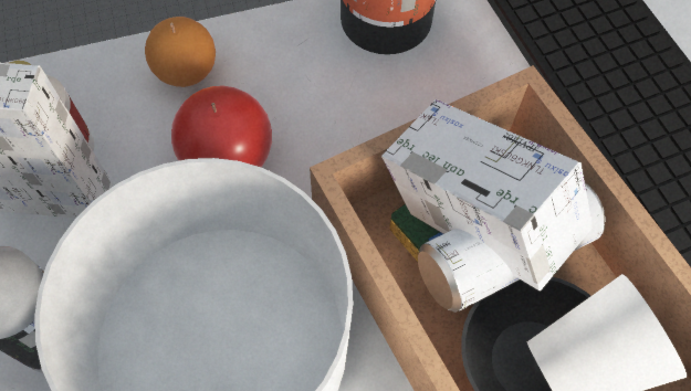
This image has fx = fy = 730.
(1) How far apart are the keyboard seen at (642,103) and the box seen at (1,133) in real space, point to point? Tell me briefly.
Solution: 51.5 centimetres
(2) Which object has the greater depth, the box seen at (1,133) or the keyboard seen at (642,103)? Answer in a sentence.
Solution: The keyboard is the farther one.
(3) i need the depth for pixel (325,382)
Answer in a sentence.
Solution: It's about 43.7 centimetres away.
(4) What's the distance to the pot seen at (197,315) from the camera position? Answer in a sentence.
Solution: It's roughly 56.8 centimetres from the lens.
